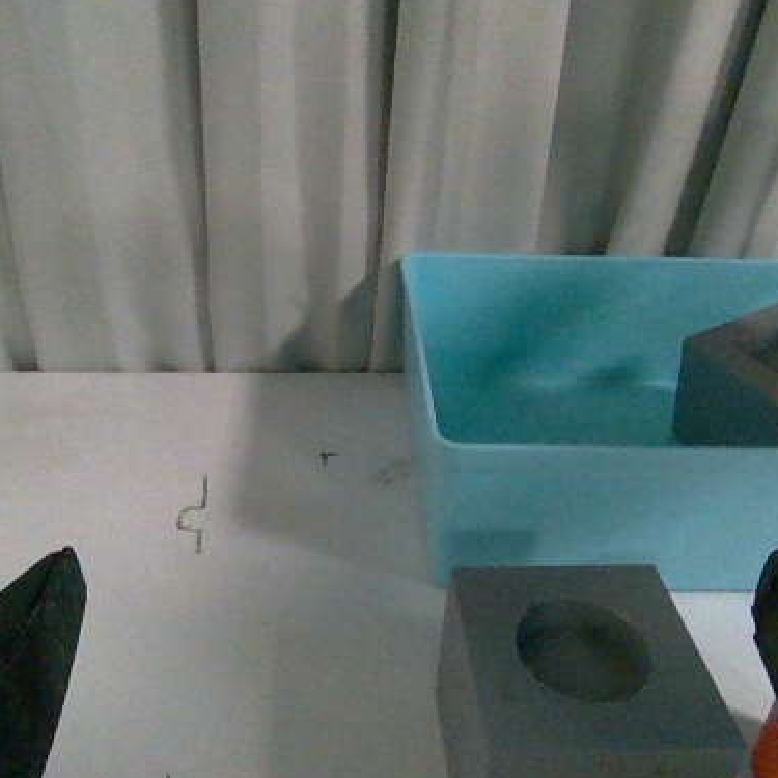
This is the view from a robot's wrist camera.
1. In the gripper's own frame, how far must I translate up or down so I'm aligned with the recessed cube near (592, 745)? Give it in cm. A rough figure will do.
Down 18 cm.
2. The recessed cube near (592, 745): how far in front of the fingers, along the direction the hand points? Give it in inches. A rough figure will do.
4 in.
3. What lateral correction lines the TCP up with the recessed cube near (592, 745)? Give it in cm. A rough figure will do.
Right 8 cm.
